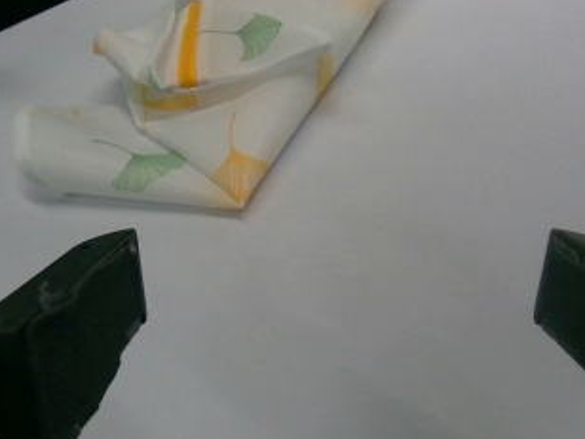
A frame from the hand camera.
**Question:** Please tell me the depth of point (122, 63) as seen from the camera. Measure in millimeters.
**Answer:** Estimated at 288 mm.

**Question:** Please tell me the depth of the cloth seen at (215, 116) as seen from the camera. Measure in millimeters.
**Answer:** Estimated at 256 mm.

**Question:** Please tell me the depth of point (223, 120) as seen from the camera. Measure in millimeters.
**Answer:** Estimated at 252 mm.

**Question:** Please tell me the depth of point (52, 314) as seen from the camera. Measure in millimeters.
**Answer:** Estimated at 63 mm.

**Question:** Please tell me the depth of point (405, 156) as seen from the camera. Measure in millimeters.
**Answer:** Estimated at 234 mm.

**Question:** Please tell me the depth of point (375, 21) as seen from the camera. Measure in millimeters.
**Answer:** Estimated at 352 mm.

